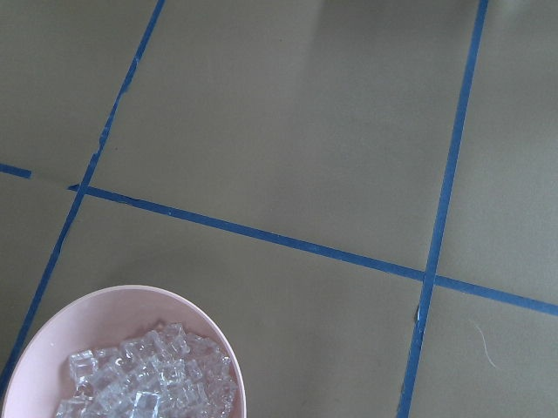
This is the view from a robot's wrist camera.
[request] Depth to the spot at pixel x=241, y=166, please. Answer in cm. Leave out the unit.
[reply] 46.4
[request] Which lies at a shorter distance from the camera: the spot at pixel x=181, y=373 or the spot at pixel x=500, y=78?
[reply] spot at pixel x=181, y=373
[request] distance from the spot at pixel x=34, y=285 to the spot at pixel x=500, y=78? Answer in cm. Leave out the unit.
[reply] 57.9
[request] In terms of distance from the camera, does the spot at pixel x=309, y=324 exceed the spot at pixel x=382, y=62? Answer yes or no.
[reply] no
